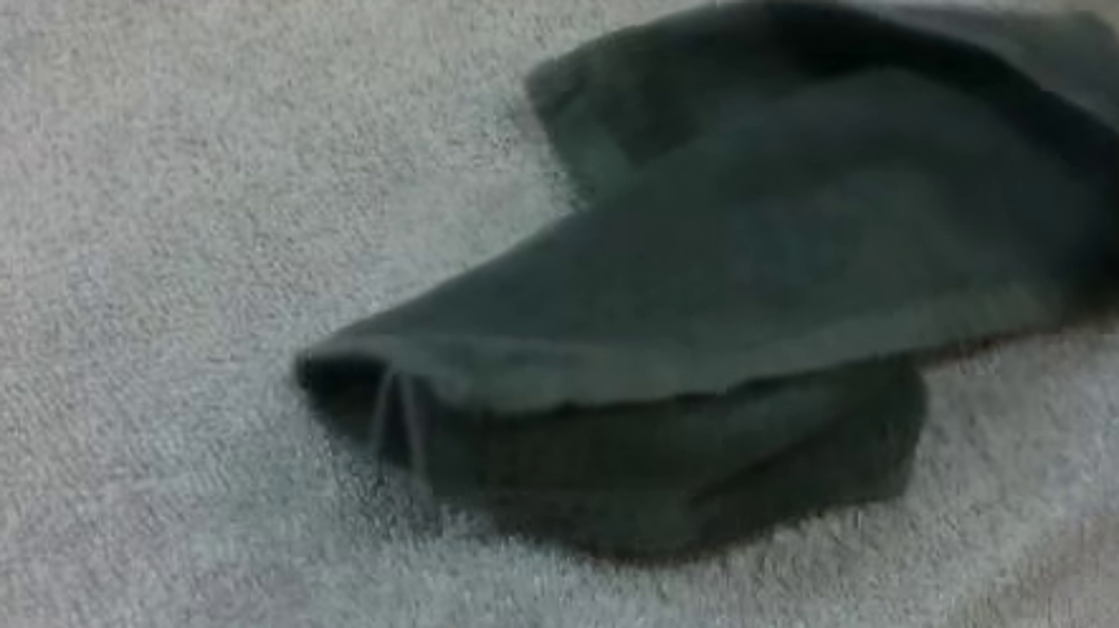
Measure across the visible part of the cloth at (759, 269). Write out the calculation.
True span ≈ 13.7 cm
Opposite edges: (563, 59), (917, 438)
Apparent span = √((917 - 563)² + (438 - 59)²) = 519 px
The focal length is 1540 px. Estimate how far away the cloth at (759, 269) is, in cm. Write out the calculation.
Depth = focal length × true span / apparent span = 1540 × 13.7 / 519 = 40.7 cm
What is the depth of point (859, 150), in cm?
39.7
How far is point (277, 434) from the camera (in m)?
0.359
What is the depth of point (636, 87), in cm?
40.1
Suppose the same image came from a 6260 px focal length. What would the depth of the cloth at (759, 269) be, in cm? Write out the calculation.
Depth = focal length × true span / apparent span = 6260 × 13.7 / 519 = 165.2 cm
